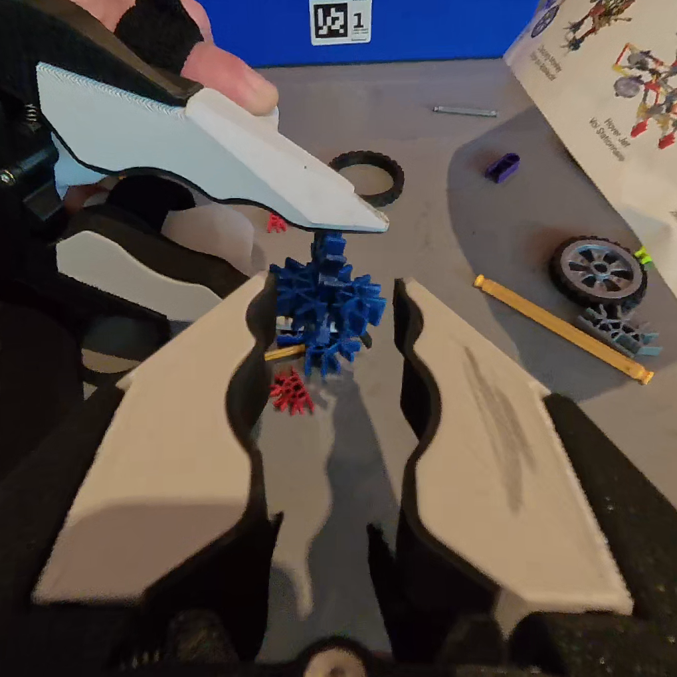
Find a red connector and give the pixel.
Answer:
[291,391]

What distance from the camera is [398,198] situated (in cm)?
29.9

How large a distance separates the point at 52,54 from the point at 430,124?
0.251 meters

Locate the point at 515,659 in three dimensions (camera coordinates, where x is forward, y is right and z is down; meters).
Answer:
(0.067, 0.022, 0.040)

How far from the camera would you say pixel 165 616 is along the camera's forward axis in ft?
0.207

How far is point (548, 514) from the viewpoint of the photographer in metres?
0.073

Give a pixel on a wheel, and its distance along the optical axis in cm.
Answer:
(599,270), 26.5 cm

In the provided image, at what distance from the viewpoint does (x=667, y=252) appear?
0.155 meters

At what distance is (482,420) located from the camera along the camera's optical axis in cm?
8.8

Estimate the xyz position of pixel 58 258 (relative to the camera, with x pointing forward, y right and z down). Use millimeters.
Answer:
(184, -96, -27)

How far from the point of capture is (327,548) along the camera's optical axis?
191 mm

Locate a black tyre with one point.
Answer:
(368, 177)

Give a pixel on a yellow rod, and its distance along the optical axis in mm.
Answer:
(565,329), 240 mm

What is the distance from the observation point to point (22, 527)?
0.229 feet

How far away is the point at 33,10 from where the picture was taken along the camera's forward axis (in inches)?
5.15
